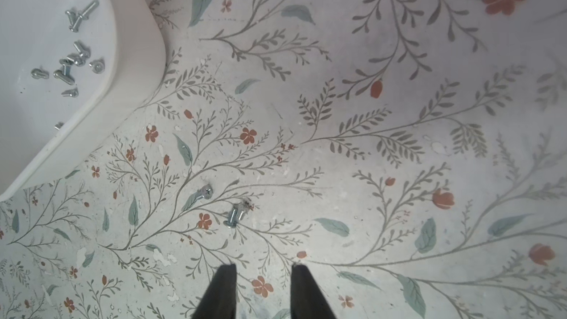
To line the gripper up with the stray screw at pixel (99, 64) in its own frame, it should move 17.3 centimeters left and 4.0 centimeters up.
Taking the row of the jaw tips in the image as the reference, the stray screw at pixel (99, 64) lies above it.
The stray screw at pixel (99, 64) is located 26.5 centimeters from the end effector's fingertips.
